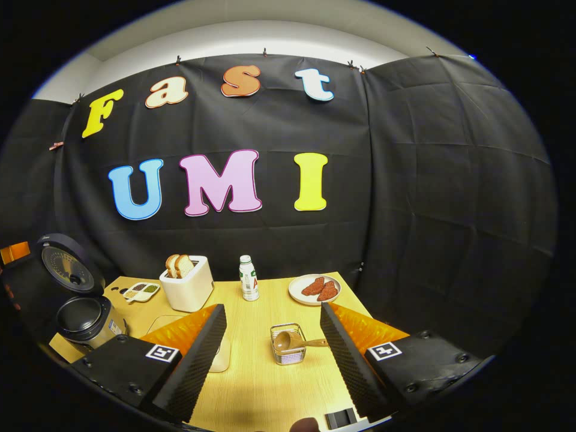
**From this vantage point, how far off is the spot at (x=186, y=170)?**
about 776 mm

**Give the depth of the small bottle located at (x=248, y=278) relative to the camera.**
about 629 mm

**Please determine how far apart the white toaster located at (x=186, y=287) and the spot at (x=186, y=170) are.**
about 580 mm

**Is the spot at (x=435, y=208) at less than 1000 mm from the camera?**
yes

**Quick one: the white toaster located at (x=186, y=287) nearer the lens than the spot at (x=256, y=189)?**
yes

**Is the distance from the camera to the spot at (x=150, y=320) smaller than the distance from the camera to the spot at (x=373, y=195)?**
yes

